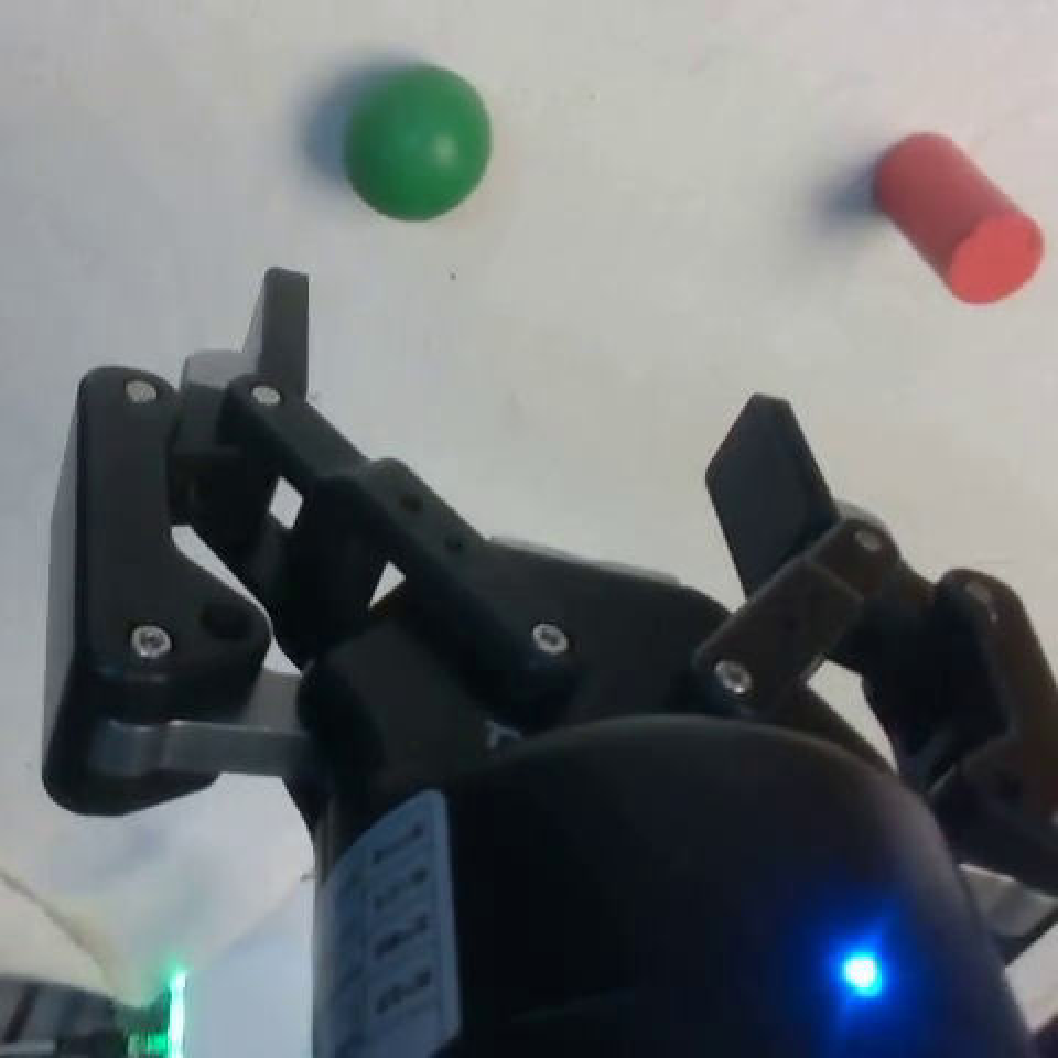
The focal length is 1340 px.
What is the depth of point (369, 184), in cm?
39.1
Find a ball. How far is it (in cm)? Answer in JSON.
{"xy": [417, 137], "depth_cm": 37.7}
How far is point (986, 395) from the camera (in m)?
0.500
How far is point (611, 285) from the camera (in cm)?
45.7
